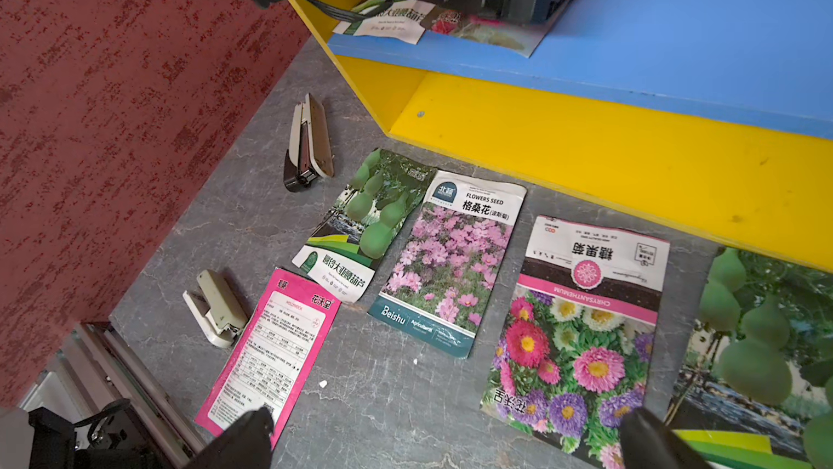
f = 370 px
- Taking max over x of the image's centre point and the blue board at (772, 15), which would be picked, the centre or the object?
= the object
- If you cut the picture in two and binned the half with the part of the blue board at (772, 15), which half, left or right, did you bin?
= right
